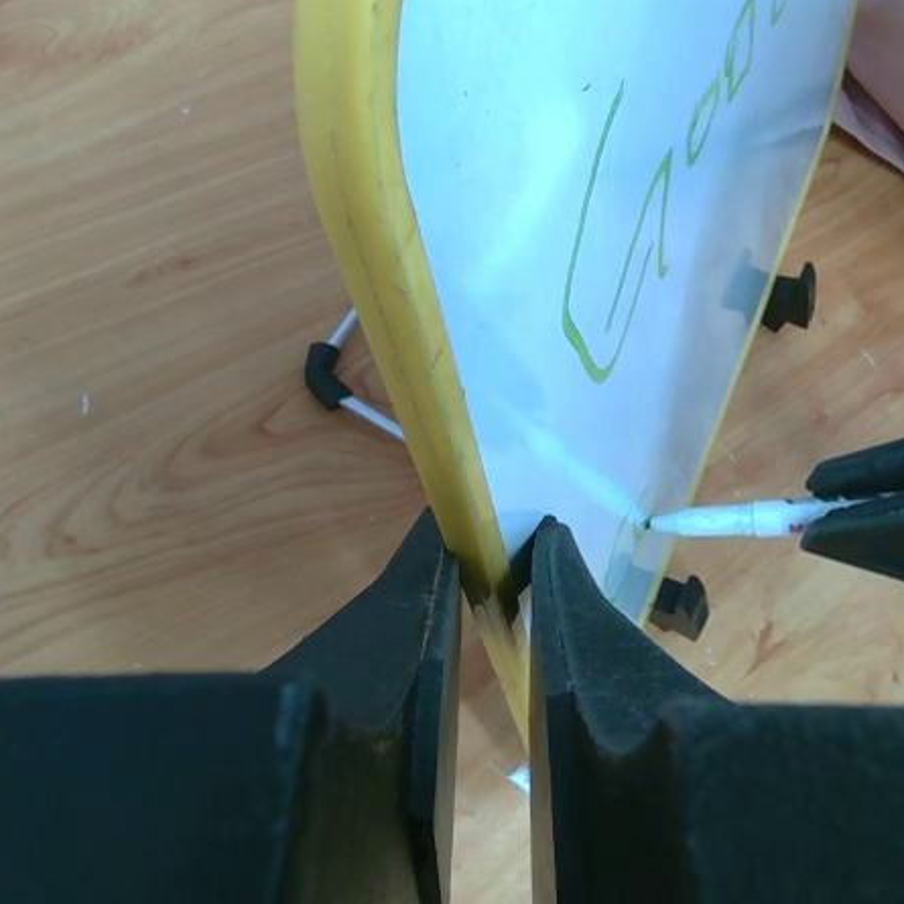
Say someone nudges the marker @ <772, 519> straight away from the middle of the picture. Would it slide right or left? right
To come at the marker @ <772, 519> from its side facing away from the gripper, should you approach it from its left or right, in the camera's view? right
